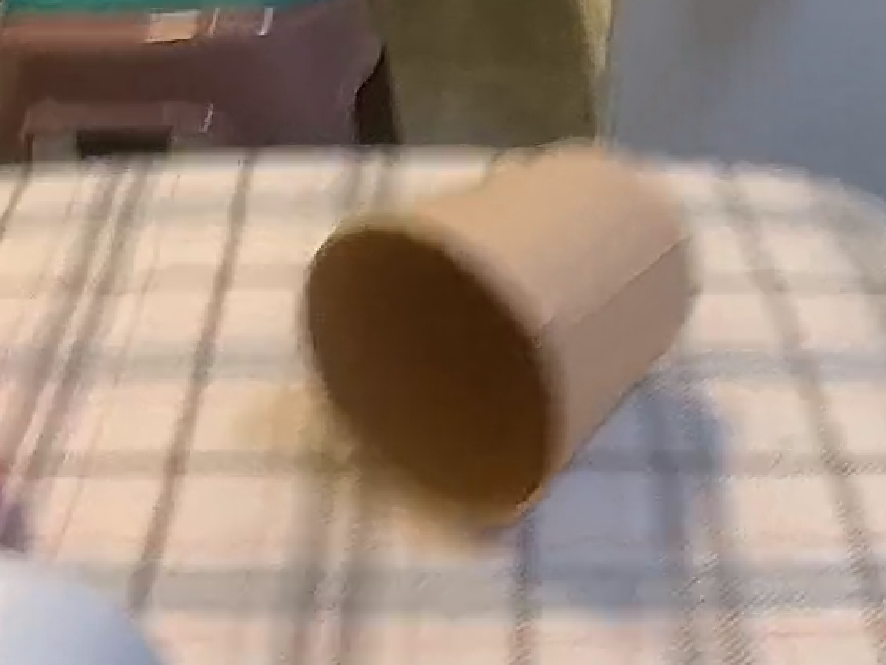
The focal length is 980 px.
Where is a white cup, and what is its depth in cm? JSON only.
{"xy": [7, 640], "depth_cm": 17.4}
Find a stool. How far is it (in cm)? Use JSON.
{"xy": [182, 33], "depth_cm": 66.4}
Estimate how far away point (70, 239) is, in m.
0.372
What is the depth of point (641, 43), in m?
1.170
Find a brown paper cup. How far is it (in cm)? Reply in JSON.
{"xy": [480, 326], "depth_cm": 31.1}
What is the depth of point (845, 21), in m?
1.108
